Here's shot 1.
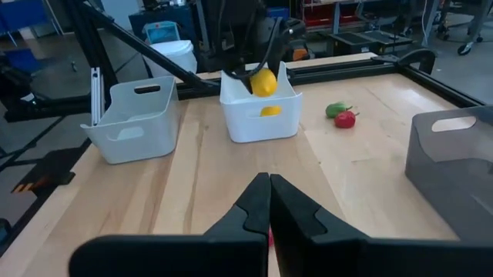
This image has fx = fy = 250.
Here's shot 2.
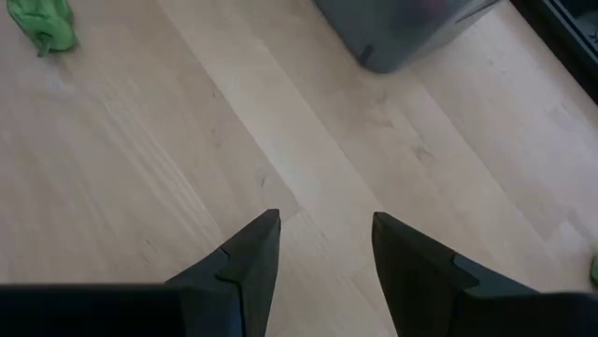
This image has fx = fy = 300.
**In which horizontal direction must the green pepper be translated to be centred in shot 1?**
Left

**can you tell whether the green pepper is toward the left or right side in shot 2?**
Left

